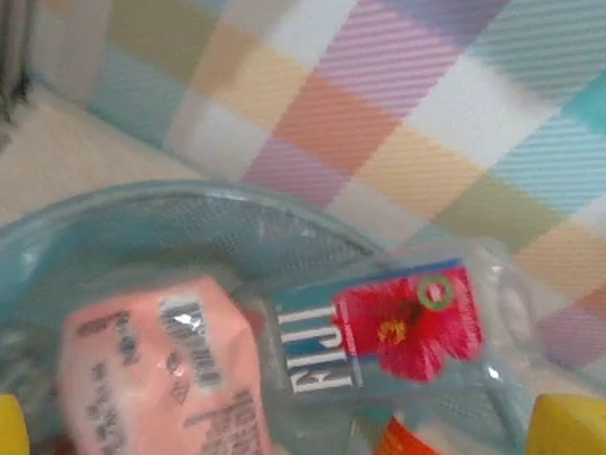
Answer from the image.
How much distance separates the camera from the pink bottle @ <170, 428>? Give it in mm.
~201 millimeters
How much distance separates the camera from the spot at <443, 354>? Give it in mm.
~233 millimeters
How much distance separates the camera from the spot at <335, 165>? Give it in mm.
~590 millimeters
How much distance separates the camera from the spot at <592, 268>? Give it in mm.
~605 millimeters
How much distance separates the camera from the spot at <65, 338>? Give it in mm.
~216 millimeters
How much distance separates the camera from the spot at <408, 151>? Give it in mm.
~553 millimeters
